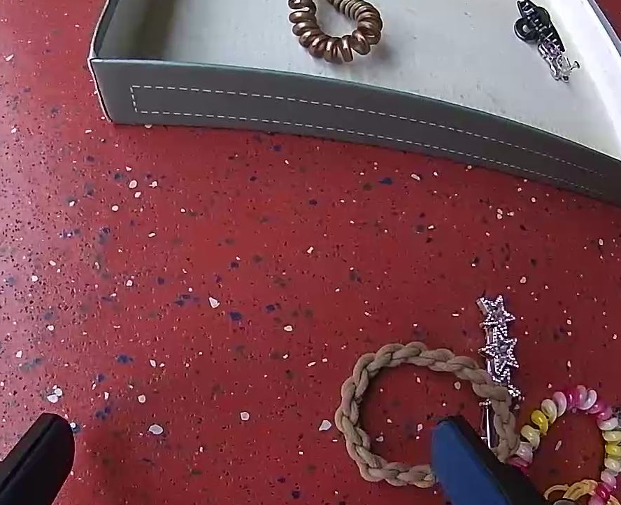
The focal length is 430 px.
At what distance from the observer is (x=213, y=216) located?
0.470 feet

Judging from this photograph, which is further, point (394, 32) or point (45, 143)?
point (394, 32)

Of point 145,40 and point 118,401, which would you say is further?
point 145,40

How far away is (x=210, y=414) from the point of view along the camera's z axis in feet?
0.397

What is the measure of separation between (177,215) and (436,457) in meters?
0.111

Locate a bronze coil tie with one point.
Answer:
(335, 15)

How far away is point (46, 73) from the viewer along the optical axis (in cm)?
15.0

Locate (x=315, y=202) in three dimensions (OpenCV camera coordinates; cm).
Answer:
(0.2, -1.8, 15.3)

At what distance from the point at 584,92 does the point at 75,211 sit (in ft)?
0.966

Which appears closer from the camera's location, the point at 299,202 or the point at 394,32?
the point at 299,202

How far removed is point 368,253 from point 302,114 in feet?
0.176

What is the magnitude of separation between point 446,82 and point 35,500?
22.0 centimetres

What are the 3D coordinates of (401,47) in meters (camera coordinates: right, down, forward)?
(0.046, -0.099, 0.190)

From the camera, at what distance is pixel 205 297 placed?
0.436 ft

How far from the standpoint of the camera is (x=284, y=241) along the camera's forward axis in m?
0.146

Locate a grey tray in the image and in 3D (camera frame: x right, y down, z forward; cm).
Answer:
[317, 109], at (0.3, -4.9, 14.4)

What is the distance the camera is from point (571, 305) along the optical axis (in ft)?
0.548

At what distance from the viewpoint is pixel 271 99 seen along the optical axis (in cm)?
13.8

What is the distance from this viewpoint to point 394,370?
0.139 metres
